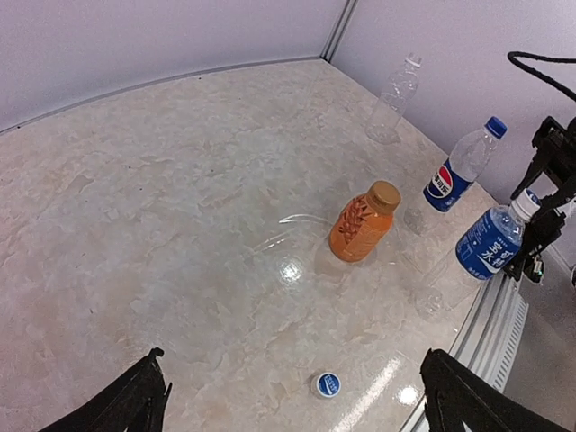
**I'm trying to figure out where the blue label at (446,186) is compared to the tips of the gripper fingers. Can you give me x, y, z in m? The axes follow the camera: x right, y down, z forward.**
0.239, -0.096, 0.349

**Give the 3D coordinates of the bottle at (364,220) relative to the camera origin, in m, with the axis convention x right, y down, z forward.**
0.092, 0.005, 0.377

